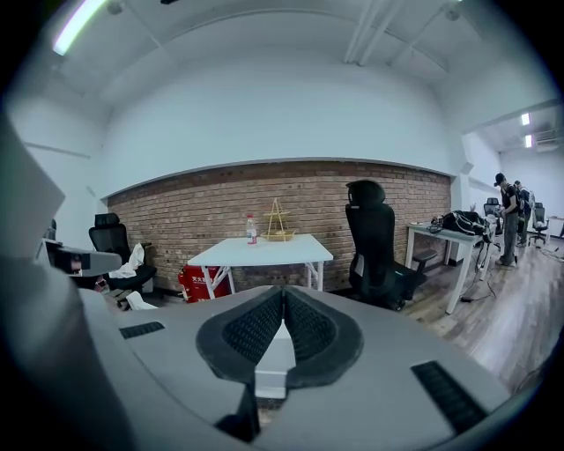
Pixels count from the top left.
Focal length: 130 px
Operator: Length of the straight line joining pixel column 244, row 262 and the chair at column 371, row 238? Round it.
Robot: 78 centimeters
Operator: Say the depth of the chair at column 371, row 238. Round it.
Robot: 77 centimeters
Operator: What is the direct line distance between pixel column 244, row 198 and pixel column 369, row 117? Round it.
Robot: 151 centimeters
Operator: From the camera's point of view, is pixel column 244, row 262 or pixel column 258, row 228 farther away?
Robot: pixel column 258, row 228
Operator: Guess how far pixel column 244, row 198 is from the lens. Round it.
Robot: 121 centimeters
